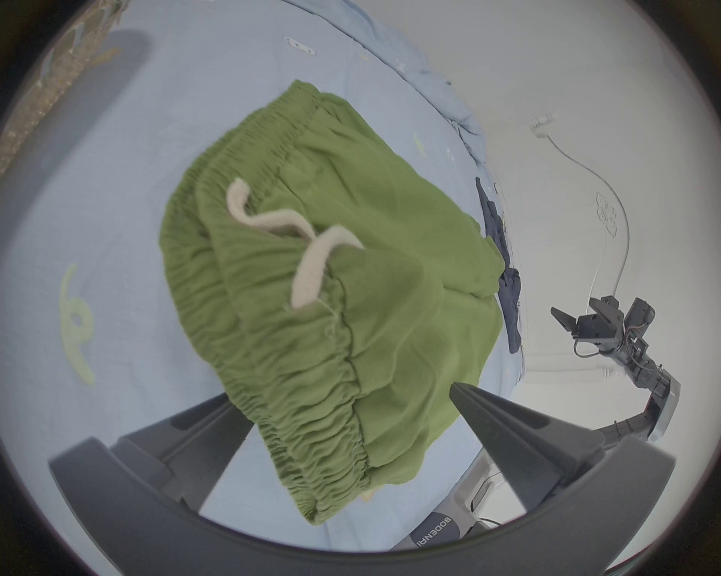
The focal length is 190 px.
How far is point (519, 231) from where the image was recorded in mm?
807

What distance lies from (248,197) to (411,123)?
0.358 metres

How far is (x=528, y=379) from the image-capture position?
2.217 ft

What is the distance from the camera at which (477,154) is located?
653 millimetres

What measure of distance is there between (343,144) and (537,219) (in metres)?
1.110

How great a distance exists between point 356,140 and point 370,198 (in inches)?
1.86

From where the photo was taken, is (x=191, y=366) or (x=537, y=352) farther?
(x=537, y=352)

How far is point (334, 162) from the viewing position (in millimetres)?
104

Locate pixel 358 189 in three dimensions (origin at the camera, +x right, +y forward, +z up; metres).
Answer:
(-0.003, 0.110, 0.060)

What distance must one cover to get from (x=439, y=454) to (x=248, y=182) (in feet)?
1.073

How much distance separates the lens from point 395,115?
0.243m

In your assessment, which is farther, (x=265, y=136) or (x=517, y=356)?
(x=517, y=356)

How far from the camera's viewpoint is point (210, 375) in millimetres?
72

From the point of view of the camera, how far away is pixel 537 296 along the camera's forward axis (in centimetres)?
72.0

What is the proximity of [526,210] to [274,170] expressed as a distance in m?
1.179

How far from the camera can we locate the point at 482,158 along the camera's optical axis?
26.55 inches

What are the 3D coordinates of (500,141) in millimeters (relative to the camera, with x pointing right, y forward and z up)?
(864, 879, 927)

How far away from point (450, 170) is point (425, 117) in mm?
147

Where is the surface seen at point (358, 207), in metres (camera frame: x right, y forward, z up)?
(-0.003, 0.114, 0.049)

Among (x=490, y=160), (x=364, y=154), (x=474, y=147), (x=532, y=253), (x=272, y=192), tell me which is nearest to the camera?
(x=272, y=192)

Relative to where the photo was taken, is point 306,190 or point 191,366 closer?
point 191,366

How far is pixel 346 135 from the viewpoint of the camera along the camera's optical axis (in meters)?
0.111

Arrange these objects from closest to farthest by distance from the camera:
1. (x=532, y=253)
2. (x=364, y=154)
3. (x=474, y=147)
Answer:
1. (x=364, y=154)
2. (x=474, y=147)
3. (x=532, y=253)
